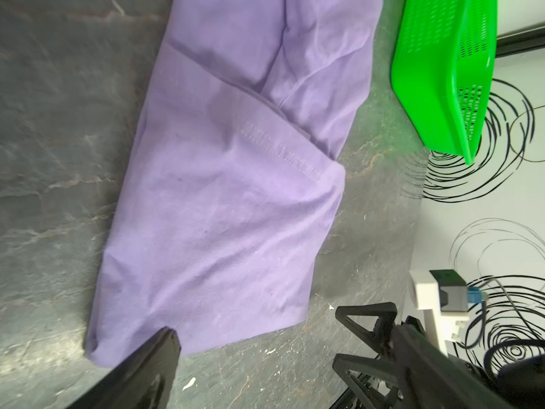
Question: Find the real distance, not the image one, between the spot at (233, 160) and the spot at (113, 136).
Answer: 70 mm

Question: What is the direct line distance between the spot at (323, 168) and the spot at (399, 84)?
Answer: 282 mm

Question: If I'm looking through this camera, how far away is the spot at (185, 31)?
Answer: 157 mm

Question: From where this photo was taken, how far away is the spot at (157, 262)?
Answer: 145 mm

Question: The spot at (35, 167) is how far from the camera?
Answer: 122 mm

